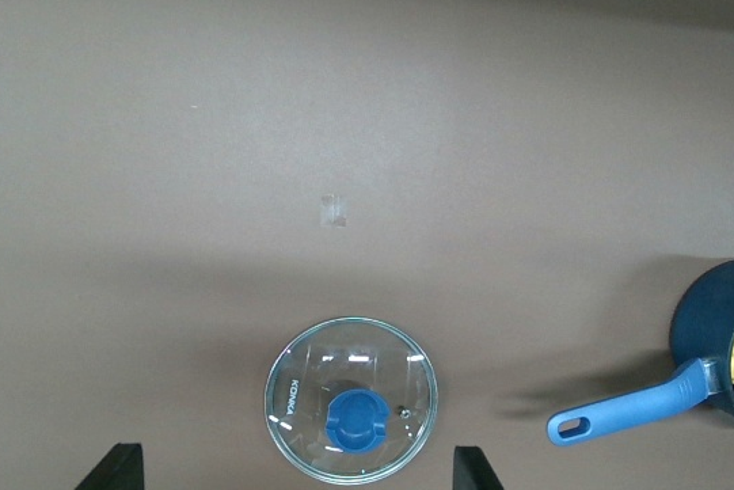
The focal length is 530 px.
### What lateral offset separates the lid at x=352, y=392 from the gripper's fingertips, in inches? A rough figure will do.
right 1 in

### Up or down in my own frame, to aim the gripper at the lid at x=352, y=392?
down

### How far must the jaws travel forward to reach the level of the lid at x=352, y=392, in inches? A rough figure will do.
12 in

